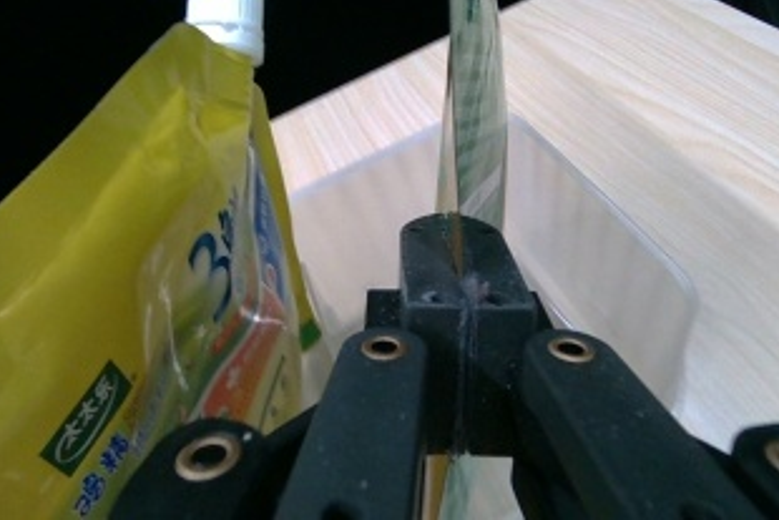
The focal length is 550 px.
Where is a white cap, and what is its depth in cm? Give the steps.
Location: (224, 11)
Edges: (187, 16), (262, 16)
Size in pixels = 262 - 187 = 75 px
Real size ~ 1.9 cm
Distance = focal length * real size / size in pixels = 550 * 1.9 / 75 = 13.9 cm
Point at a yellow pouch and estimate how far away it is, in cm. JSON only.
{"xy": [104, 322], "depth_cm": 9.6}
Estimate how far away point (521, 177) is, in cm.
25.4
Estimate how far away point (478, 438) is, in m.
0.081
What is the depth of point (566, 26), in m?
0.424
